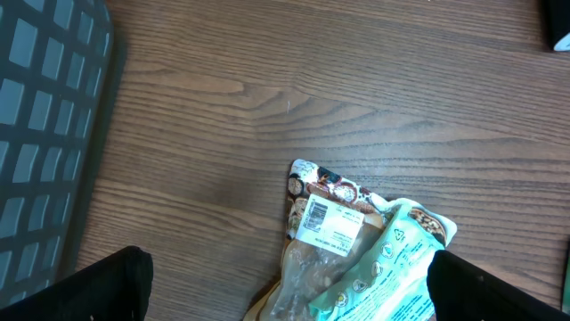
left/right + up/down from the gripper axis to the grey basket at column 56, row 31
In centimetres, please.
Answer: left 15.2 and up 6.6
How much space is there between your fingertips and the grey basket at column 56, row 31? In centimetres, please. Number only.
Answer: 21.4
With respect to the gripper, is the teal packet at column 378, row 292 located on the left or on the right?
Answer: right
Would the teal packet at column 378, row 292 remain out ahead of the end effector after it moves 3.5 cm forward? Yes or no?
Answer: Yes.
